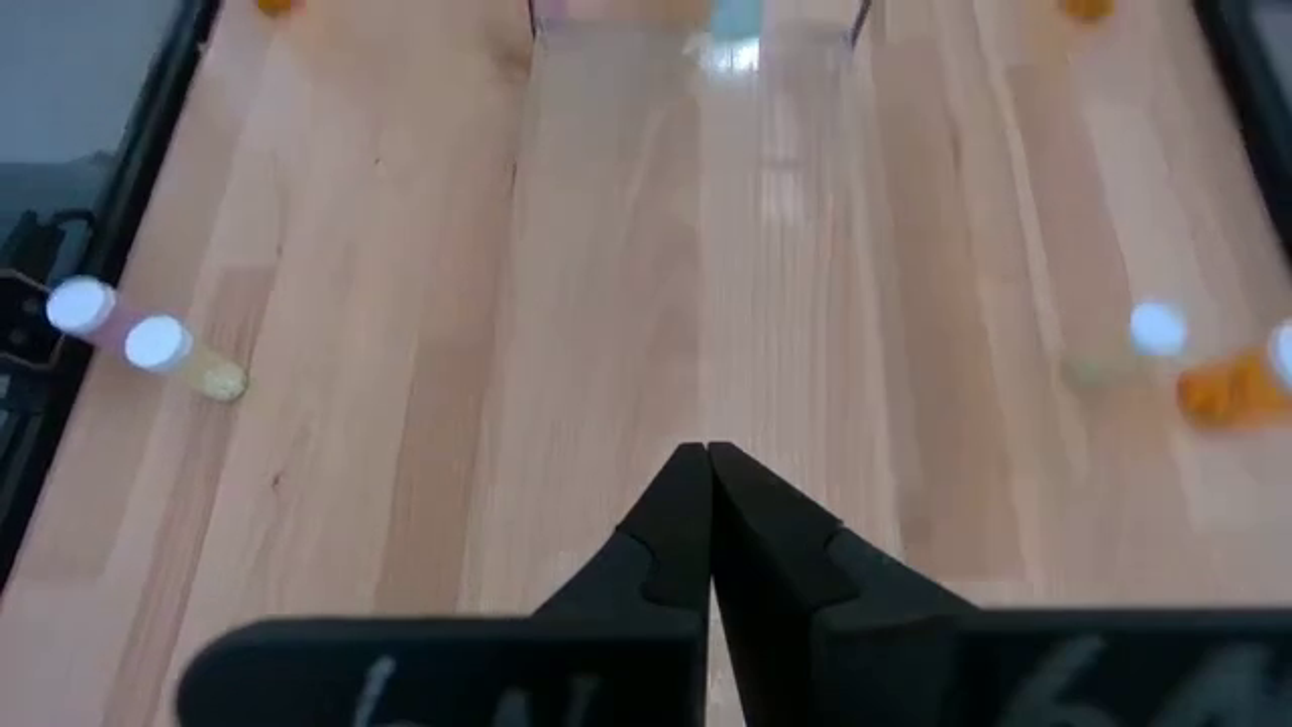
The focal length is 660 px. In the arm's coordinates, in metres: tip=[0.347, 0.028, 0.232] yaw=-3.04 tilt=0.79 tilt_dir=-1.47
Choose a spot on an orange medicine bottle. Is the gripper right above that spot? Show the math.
Orange medicine bottle: pixel (1232, 392)
Where the gripper would land: (664, 602)
Gap right in the image ≈ 0.293 m
Gap up in the image ≈ 0.098 m
Image right, in the arm's axes = (cos(yaw), sin(yaw)) = (cos(-3.04), sin(-3.04)) = (-0.995, -0.101)
Image up, in the arm's axes = (-sin(yaw), cos(yaw)) = (0.101, -0.995)
Move = gap right × image right + gap up × image up = 0.293 × (-0.995, -0.101) + 0.098 × (0.101, -0.995) = (-0.282, -0.127) m
Target = tip + move = (0.347, 0.028) + (-0.282, -0.127) = (0.065, -0.099) m
Length of the move = √((-0.282)² + (-0.127)²) = 0.309 m
Lined up (within 0.02 m)? 0.309 ≥ 0.02, so no
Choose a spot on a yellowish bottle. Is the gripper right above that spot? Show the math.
Yellowish bottle: pixel (164, 350)
Where the gripper would land: (664, 602)
Gap right in the image ≈ -0.241 m
Gap up in the image ≈ 0.108 m
Image right, in the arm's axes = (cos(yaw), sin(yaw)) = (cos(-3.04), sin(-3.04)) = (-0.995, -0.101)
Image up, in the arm's axes = (-sin(yaw), cos(yaw)) = (0.101, -0.995)
Move = gap right × image right + gap up × image up = -0.241 × (-0.995, -0.101) + 0.108 × (0.101, -0.995) = (0.251, -0.083) m
Target = tip + move = (0.347, 0.028) + (0.251, -0.083) = (0.598, -0.055) m
Length of the move = √(0.251² + (-0.083)²) = 0.264 m
Lined up (within 0.02 m)? 0.264 ≥ 0.02, so no
